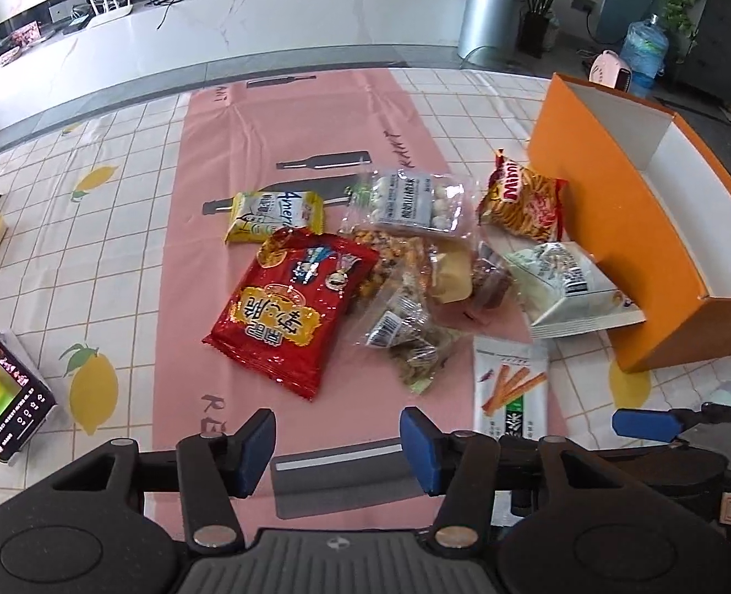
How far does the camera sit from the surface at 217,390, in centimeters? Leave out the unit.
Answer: 27.4
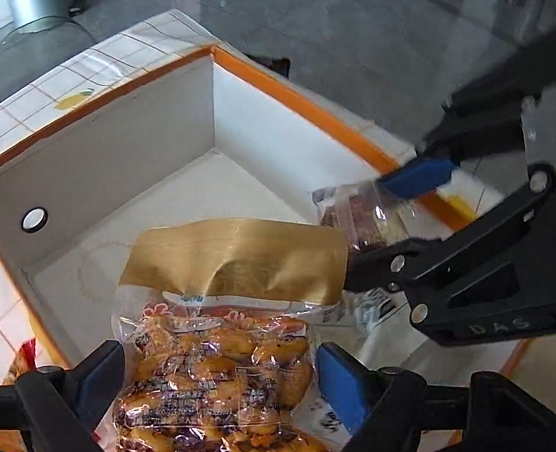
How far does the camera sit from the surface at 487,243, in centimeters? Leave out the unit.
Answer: 12.6
